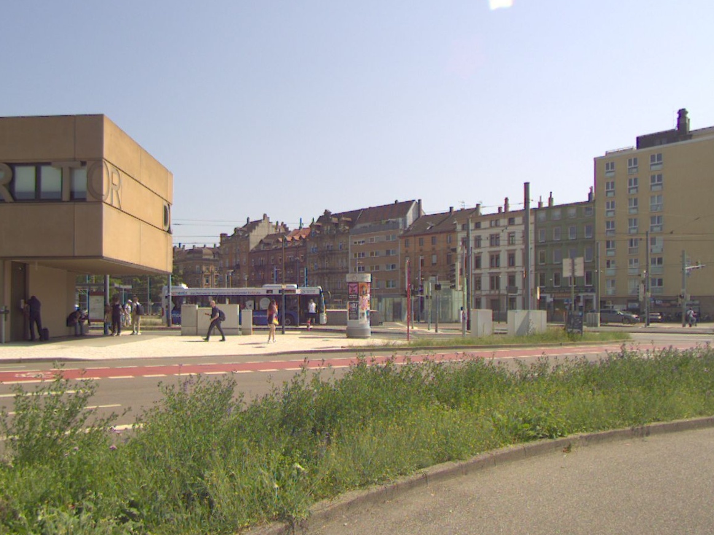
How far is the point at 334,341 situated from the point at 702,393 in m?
14.4

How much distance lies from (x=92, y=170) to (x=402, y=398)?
16923 millimetres

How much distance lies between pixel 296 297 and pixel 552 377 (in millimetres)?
35748

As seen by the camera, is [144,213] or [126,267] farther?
[126,267]

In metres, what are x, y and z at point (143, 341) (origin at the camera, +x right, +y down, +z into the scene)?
(-7.47, 2.48, 20.31)

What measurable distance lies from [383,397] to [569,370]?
439cm

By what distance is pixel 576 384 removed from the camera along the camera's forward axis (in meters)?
7.61

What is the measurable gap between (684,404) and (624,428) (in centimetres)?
151

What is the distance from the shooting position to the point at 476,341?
23.1 meters

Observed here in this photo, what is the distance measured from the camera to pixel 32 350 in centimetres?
1540

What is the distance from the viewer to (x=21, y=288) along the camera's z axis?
20929 mm

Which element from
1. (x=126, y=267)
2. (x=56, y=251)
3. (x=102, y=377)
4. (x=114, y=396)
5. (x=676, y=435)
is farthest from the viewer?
(x=126, y=267)

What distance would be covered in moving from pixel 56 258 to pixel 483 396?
752 inches

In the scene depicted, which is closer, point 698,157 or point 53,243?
point 53,243

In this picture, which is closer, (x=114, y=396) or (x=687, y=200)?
(x=114, y=396)

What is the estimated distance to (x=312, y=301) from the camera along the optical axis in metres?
43.0

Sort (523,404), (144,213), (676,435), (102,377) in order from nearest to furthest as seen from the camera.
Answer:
(523,404) → (676,435) → (102,377) → (144,213)

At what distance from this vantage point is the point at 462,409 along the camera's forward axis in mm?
6776

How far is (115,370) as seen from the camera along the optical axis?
39.0 ft

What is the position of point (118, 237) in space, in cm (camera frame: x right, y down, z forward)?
(-883, -108, 2155)

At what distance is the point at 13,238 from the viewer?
63.1 feet

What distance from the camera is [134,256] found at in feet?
76.0

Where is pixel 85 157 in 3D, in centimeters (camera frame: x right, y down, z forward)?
(-912, -356, 1946)
